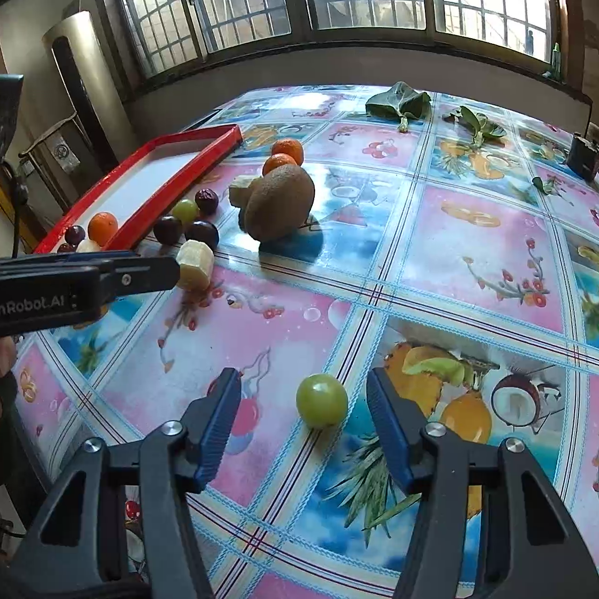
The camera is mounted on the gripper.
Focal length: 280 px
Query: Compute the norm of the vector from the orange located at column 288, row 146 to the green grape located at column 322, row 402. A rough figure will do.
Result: 22cm
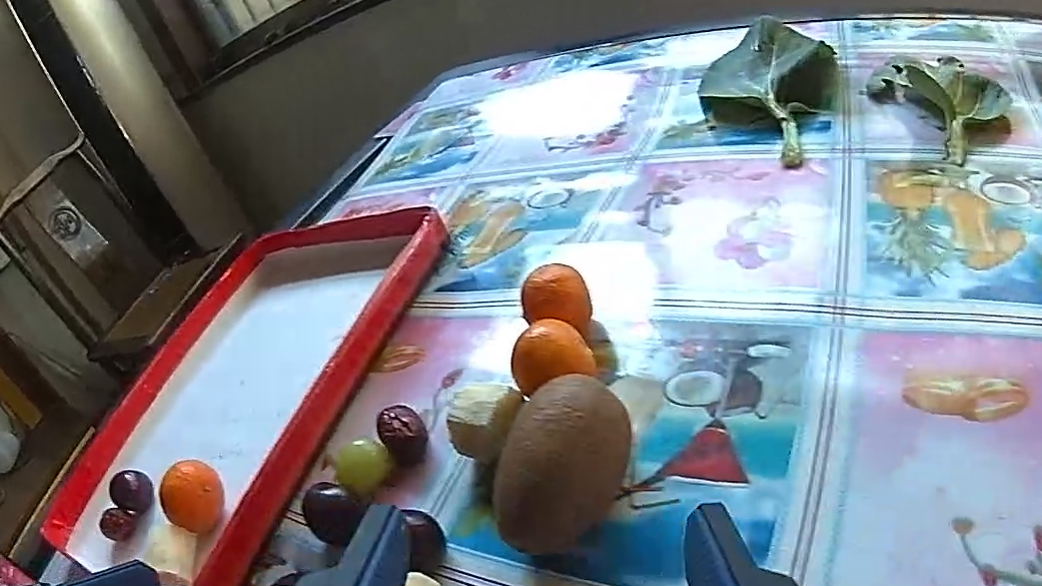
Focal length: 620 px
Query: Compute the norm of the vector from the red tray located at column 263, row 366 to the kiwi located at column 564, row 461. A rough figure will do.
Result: 26cm
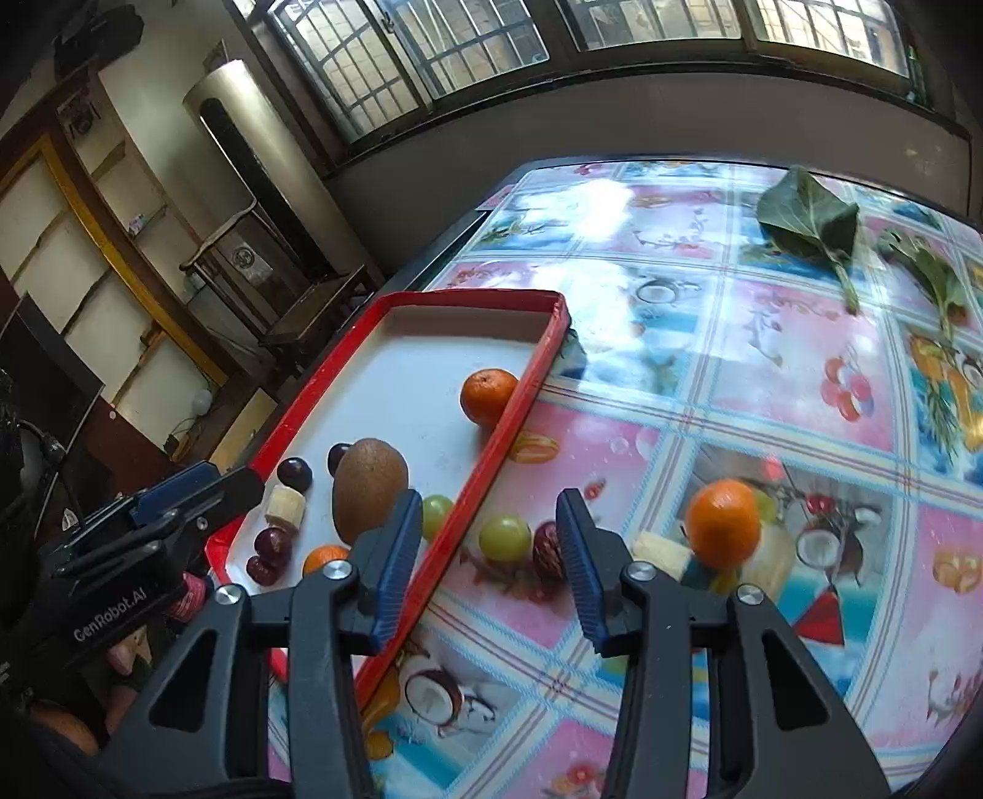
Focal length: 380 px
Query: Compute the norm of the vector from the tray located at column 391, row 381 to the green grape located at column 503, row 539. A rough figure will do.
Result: 18cm
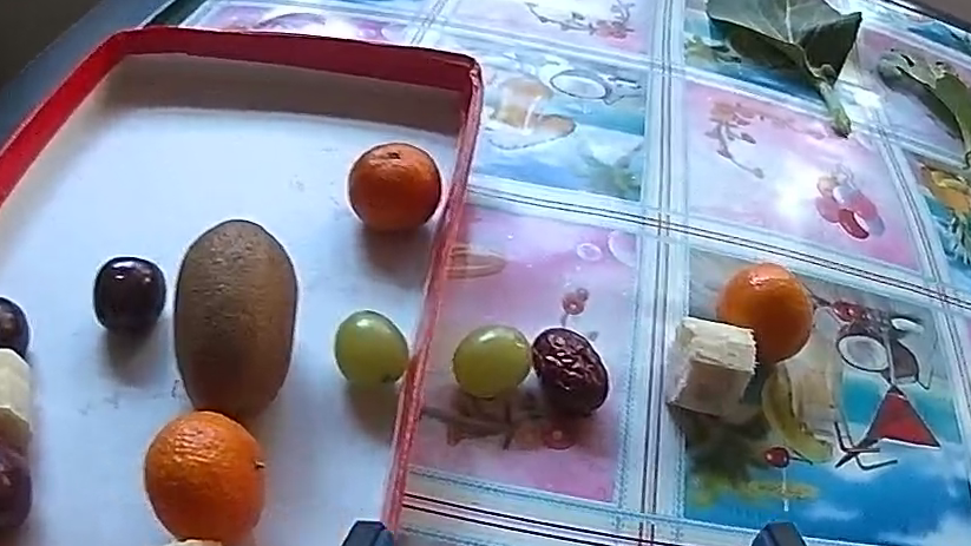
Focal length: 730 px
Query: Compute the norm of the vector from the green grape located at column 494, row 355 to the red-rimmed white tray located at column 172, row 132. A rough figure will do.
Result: 20cm
